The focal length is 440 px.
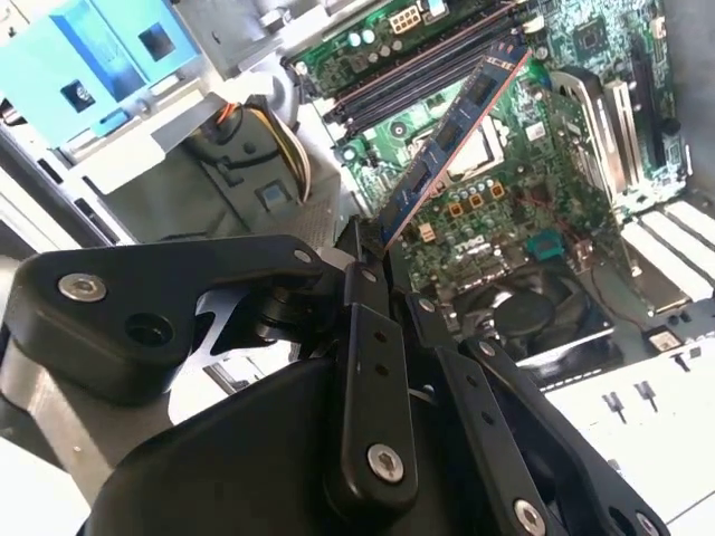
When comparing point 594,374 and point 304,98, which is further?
point 304,98

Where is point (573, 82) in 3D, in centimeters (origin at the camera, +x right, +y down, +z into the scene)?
(13.6, -11.6, 27.4)

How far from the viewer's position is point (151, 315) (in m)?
0.071

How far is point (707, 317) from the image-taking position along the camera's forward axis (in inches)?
10.67

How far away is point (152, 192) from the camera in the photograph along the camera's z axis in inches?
10.72

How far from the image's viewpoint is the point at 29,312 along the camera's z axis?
0.206 feet

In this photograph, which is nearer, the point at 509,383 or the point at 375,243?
the point at 509,383

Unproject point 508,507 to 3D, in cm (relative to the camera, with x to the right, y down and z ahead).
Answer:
(2.2, 3.4, 6.3)

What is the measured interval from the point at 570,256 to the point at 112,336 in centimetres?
37.8

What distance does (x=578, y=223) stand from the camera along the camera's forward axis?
0.387 metres

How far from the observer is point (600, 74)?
1.056 ft

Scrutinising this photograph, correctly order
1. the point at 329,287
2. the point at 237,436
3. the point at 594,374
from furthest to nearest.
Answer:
the point at 594,374 > the point at 329,287 > the point at 237,436

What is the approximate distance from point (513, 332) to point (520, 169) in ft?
0.454

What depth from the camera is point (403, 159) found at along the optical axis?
1.170 ft

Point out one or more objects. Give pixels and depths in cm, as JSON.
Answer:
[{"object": "motherboard", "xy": [526, 200], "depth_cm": 37.6}, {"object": "blue drive bracket", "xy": [101, 66], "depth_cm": 18.2}]

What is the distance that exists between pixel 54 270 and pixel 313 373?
46mm

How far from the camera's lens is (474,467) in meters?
0.069

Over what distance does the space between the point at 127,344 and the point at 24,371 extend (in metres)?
0.018
